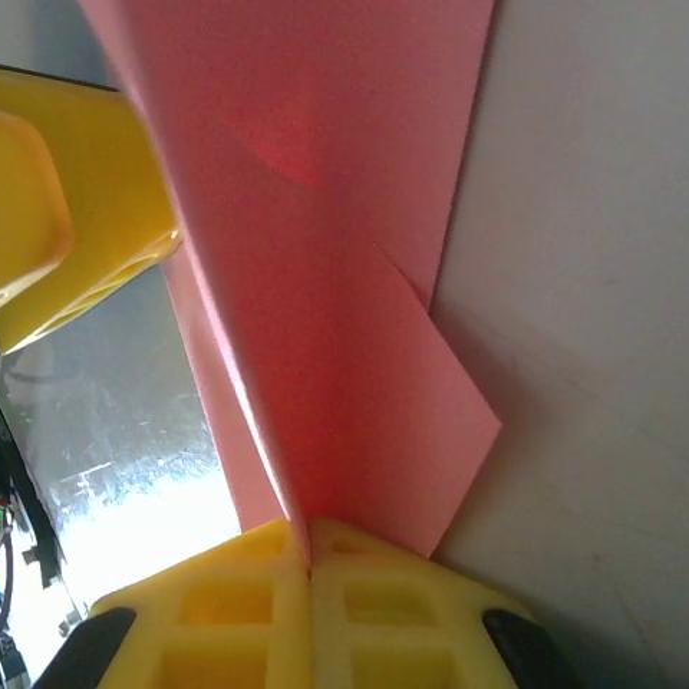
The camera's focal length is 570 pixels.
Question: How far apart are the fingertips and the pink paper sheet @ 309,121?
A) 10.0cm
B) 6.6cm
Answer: B

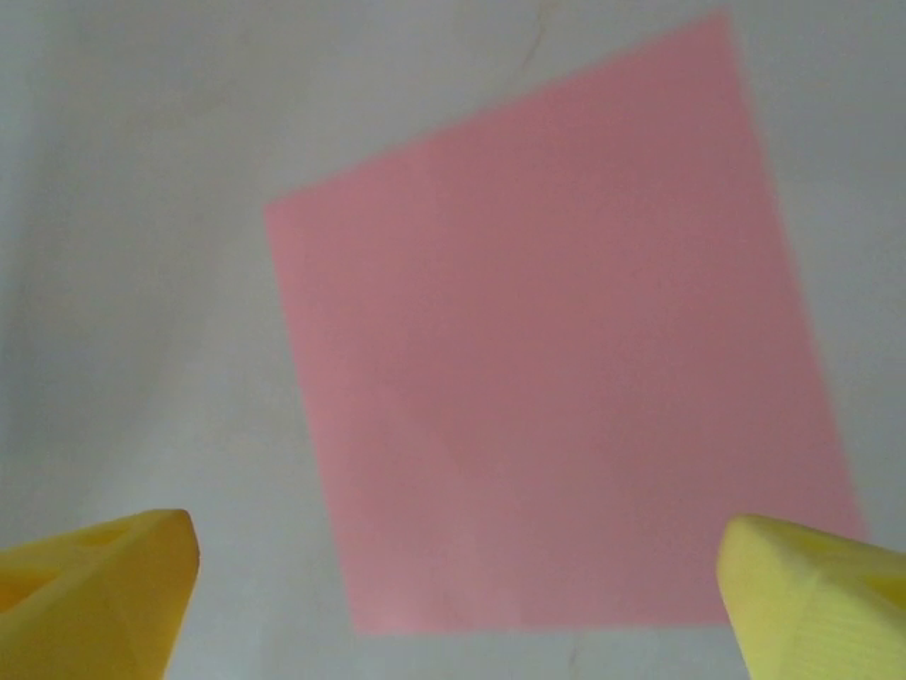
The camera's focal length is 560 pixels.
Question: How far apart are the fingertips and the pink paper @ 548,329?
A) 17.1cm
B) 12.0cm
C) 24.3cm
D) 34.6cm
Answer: B

